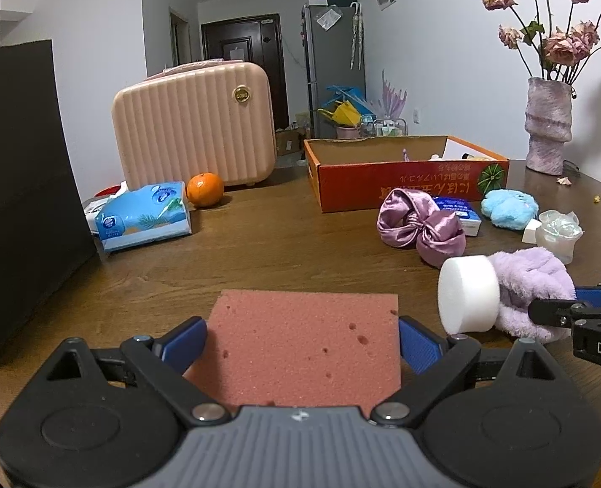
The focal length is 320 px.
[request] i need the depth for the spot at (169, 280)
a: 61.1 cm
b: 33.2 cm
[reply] b
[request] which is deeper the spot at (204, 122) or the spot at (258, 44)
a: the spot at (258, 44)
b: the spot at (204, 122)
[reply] a
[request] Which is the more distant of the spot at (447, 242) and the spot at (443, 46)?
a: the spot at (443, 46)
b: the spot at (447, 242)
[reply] a
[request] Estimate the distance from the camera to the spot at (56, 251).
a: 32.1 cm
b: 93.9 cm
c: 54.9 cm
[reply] a
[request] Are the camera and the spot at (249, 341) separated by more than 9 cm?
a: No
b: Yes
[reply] b
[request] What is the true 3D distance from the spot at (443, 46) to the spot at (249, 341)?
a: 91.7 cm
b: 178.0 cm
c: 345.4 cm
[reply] b
